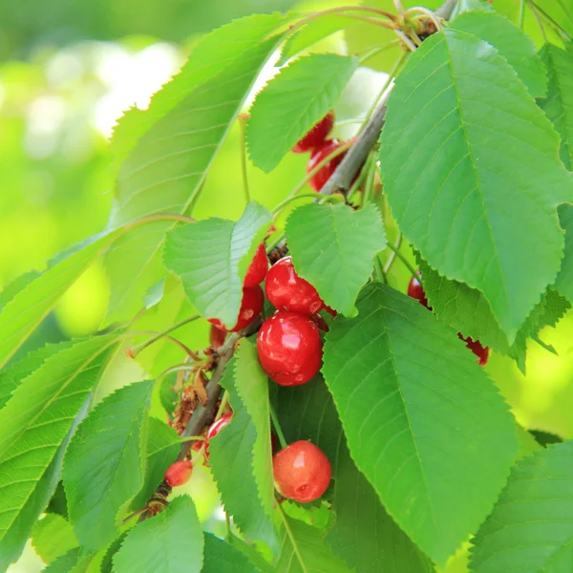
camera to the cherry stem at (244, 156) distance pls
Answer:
38.1 cm from the camera.
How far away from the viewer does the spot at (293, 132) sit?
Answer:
Maybe 34.1 cm.
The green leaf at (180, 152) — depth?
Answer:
38.0 cm.
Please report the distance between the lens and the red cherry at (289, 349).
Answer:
Depth: 30.3 cm.
